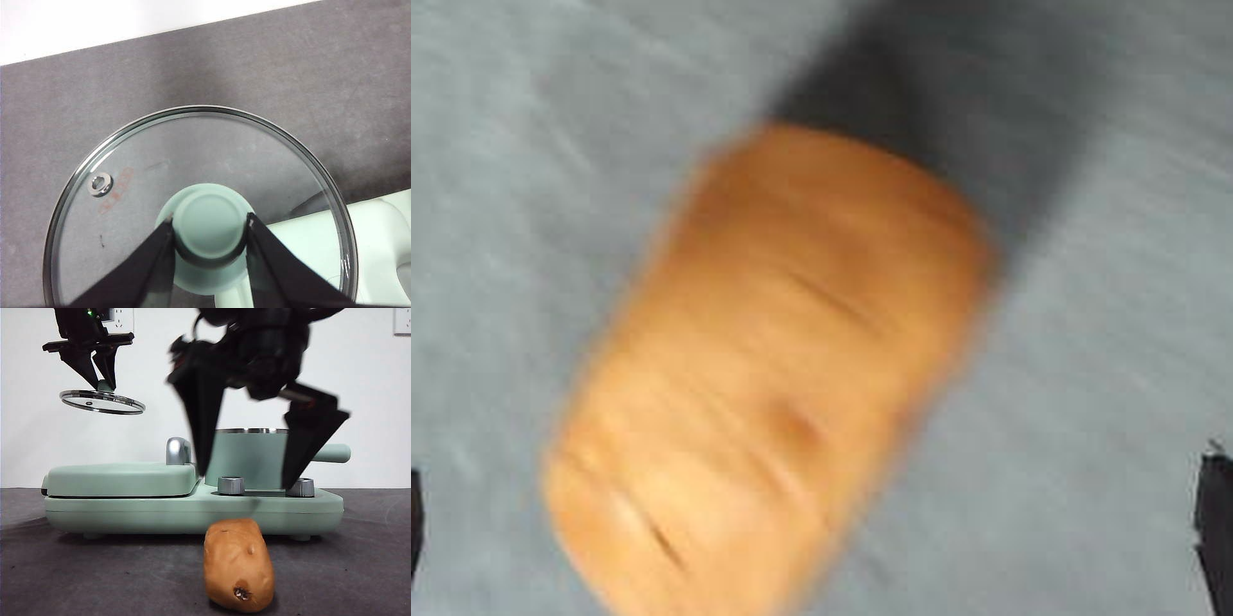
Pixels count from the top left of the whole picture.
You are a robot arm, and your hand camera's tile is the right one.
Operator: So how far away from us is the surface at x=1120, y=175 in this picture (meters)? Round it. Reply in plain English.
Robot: From where the picture was taken, the surface at x=1120, y=175 is about 0.19 meters away.
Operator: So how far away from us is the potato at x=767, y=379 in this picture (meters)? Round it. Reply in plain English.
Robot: From where the picture was taken, the potato at x=767, y=379 is about 0.15 meters away.
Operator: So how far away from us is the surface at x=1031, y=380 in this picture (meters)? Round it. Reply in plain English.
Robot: From where the picture was taken, the surface at x=1031, y=380 is about 0.20 meters away.
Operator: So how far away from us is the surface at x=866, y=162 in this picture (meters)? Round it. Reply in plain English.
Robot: From where the picture was taken, the surface at x=866, y=162 is about 0.16 meters away.
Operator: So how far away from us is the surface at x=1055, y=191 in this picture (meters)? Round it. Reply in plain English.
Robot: From where the picture was taken, the surface at x=1055, y=191 is about 0.19 meters away.
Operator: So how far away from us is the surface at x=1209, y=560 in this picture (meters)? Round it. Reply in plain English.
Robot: From where the picture was taken, the surface at x=1209, y=560 is about 0.12 meters away.
